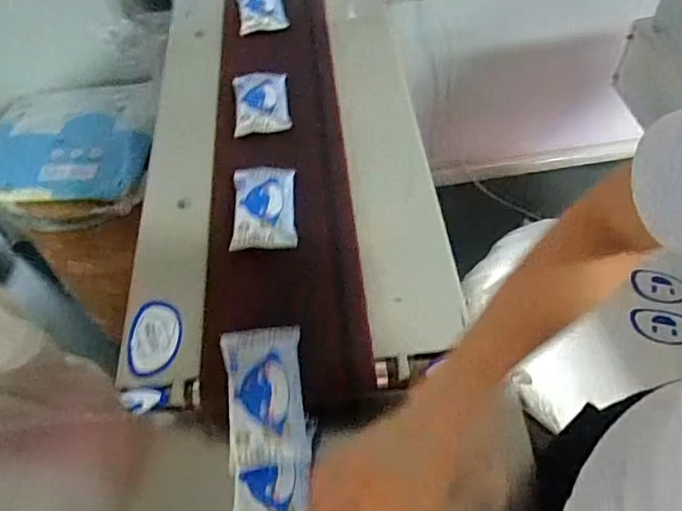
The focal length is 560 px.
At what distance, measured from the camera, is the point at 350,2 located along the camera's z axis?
1.30 meters

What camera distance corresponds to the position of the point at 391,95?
1505 millimetres

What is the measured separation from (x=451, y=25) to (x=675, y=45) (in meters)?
0.53

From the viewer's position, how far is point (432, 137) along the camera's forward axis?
1747 mm

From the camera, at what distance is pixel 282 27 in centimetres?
104.4

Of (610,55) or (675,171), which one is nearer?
(675,171)

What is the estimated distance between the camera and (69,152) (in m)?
1.20

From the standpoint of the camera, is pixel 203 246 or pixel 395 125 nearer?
pixel 203 246

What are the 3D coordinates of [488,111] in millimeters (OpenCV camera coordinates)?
(452, -442, 1709)

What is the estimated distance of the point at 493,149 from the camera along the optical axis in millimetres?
1861

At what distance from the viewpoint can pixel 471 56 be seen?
1522 mm

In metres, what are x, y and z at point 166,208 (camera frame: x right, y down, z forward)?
(-0.248, -0.066, 0.790)

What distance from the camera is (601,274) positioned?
0.41 m

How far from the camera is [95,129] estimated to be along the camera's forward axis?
1.20 meters

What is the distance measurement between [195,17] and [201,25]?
48 mm

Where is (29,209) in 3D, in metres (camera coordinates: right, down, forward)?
(-0.649, -0.095, 1.156)

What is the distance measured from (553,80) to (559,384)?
113.2 centimetres

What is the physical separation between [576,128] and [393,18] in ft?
2.78

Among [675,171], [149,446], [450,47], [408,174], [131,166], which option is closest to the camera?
[675,171]

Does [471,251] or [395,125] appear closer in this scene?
[471,251]

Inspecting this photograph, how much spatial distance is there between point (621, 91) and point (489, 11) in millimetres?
426

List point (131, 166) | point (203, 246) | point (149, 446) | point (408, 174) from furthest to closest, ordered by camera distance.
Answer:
point (408, 174) > point (131, 166) > point (149, 446) > point (203, 246)

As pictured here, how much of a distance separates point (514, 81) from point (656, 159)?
4.709ft
